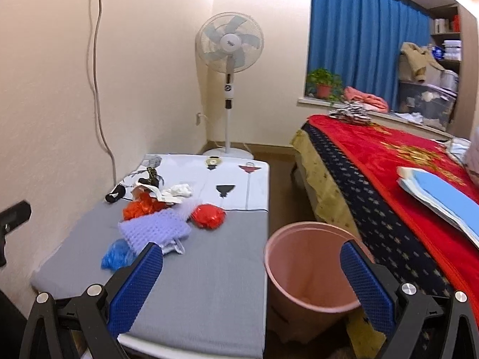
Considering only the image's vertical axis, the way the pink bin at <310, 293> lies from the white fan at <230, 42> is down.
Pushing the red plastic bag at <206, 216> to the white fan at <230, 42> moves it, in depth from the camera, farther
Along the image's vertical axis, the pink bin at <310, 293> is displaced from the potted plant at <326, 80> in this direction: down.
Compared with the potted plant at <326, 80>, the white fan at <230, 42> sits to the left in the photo.
